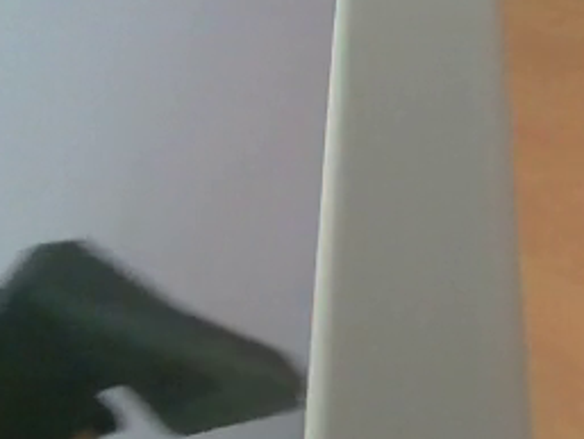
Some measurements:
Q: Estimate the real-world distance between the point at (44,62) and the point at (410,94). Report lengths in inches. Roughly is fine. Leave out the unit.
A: 25
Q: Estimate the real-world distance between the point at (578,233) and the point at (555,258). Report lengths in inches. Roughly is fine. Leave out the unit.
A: 1
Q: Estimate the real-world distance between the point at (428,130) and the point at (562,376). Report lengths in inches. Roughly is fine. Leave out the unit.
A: 18
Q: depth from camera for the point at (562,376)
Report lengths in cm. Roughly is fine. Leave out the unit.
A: 51
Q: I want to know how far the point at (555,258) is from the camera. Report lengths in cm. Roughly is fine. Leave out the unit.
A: 54
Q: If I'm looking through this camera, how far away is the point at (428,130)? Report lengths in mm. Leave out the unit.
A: 79
